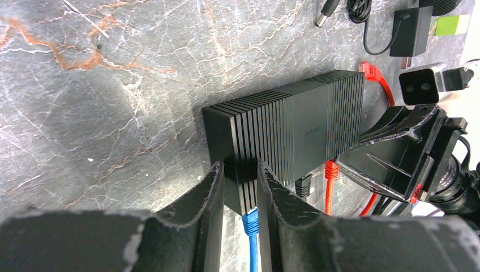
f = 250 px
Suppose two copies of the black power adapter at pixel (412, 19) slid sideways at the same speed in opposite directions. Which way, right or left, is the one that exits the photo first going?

Right

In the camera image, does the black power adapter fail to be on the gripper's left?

Yes

